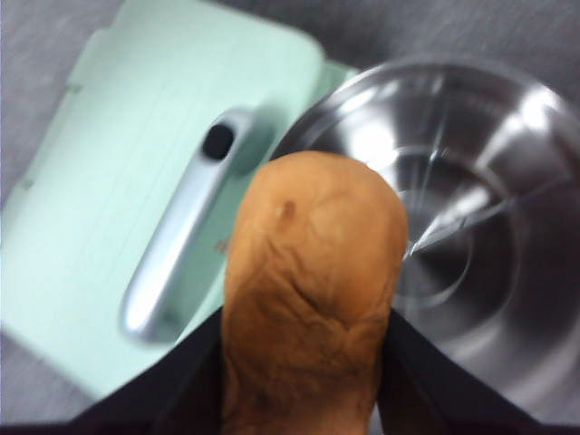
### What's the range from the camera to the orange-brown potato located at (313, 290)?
9.0 centimeters

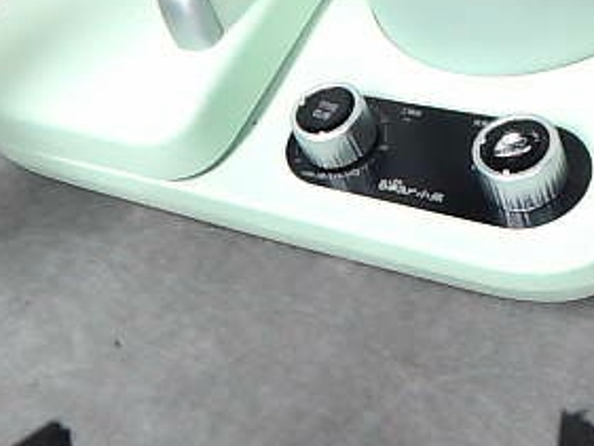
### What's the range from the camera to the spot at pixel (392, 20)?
41.8 centimeters

